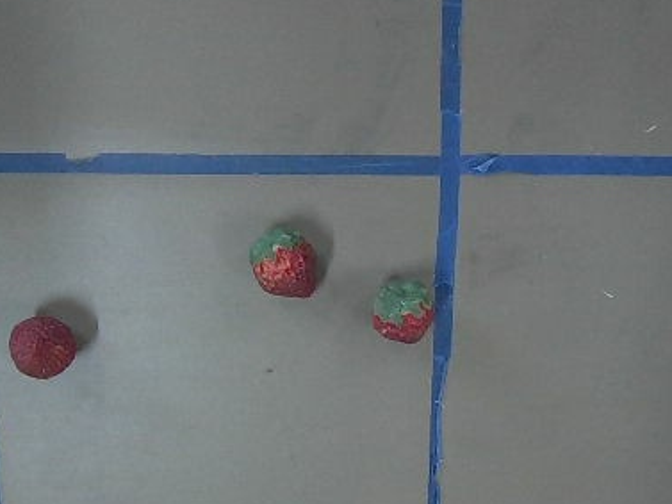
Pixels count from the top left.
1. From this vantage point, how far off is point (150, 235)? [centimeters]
42.4 cm
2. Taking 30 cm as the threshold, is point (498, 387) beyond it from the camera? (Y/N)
Y
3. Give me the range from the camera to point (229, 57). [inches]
16.0 in
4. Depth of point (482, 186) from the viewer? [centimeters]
41.8 cm
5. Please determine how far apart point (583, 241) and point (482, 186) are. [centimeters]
6.1 cm
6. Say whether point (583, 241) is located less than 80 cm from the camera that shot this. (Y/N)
Y
